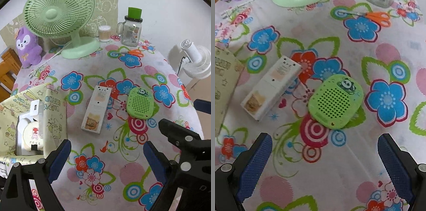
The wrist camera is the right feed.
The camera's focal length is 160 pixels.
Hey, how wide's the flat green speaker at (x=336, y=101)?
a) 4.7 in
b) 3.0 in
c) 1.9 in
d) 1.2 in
b
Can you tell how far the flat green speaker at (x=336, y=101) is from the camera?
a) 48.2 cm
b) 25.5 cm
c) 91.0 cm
b
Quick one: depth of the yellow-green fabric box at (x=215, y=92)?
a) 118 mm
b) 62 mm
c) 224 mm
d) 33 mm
c
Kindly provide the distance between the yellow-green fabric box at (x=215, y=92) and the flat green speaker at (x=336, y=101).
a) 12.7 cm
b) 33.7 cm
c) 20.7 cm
c
